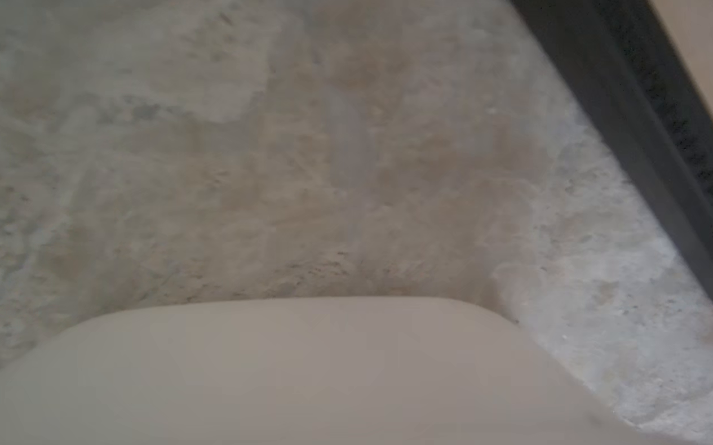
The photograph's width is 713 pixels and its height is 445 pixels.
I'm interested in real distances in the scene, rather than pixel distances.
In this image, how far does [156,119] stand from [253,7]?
3.0 centimetres

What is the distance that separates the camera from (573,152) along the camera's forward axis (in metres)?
0.092

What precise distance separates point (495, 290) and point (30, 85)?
115mm

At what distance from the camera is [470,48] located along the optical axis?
0.086 m

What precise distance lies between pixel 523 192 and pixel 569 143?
0.014 metres

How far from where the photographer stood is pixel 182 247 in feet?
0.306

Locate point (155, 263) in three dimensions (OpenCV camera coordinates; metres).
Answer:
(-0.049, 0.010, 0.094)

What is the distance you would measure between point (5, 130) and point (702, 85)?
0.141 meters

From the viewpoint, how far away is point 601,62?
7.5cm

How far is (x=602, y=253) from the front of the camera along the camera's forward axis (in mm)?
99

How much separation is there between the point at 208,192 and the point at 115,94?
25mm

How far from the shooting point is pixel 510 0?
0.084 metres

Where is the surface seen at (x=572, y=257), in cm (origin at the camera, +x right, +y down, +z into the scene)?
(5.8, 0.9, 9.9)

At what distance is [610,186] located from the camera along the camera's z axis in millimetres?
94

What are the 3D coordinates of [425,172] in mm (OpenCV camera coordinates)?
(16, -10, 92)

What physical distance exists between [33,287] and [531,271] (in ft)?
0.416

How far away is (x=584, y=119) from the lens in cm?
9.1

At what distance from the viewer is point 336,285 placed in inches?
3.82
